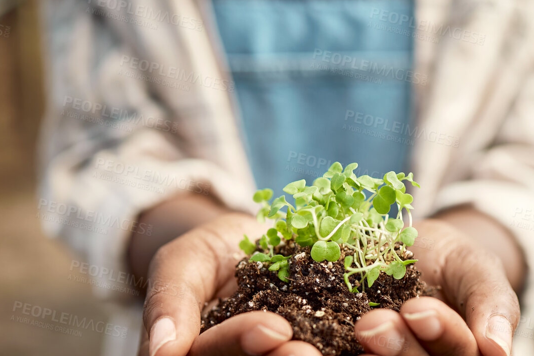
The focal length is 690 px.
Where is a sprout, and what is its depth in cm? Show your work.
Pixel: (340, 223)
Opposite edges: (243, 239), (410, 221)
Span in pixels = √((410 - 243)² + (239 - 221)²) = 168 px
Physical span ≈ 7.5 cm
Distance from the camera = focal length × physical span / span in pixels = 690 × 7.5 / 168 = 30.8 cm
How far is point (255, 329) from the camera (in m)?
0.251
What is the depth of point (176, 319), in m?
0.269
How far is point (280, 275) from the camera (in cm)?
30.7
